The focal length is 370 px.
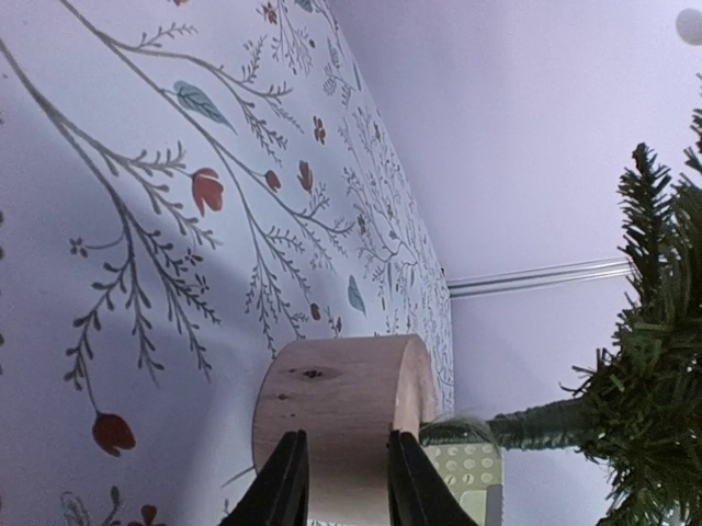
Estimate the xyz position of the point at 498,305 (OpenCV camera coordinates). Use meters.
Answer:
(0.328, 0.103, 0.766)

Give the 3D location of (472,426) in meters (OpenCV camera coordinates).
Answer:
(0.044, 0.060, 0.119)

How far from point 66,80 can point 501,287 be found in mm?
812

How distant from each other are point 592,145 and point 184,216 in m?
0.494

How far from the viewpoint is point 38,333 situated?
5.4 cm

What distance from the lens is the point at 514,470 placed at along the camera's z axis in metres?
0.591

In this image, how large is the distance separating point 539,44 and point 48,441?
1.382ft

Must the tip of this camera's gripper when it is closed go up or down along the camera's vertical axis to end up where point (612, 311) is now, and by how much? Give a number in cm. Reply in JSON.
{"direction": "down", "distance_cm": 6.3}

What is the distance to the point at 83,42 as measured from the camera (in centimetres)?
6.5

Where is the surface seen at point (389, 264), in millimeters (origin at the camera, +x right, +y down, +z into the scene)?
(35, 5, 307)

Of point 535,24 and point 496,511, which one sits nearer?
point 496,511

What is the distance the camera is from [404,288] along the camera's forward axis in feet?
1.133

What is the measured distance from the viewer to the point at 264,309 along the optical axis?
13.1 centimetres

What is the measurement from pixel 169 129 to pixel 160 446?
0.281 feet

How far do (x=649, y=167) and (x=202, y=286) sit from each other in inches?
7.66

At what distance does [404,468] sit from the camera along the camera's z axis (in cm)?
7.5

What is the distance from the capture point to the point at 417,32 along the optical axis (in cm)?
29.8

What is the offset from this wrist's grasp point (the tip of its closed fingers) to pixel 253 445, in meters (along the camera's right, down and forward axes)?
(-0.031, 0.010, 0.016)

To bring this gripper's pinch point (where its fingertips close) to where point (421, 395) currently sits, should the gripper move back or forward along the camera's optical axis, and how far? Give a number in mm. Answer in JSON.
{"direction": "forward", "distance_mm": 42}

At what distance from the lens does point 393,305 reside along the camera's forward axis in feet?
0.984

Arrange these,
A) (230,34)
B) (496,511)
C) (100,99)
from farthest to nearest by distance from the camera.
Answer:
(496,511), (230,34), (100,99)

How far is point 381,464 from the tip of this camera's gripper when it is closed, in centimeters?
1.2

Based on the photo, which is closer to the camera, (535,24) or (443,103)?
(535,24)

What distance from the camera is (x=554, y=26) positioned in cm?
27.0

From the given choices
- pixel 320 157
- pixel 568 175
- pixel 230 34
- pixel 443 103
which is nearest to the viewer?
pixel 230 34

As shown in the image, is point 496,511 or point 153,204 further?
point 496,511

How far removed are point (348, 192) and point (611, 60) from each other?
0.328 m
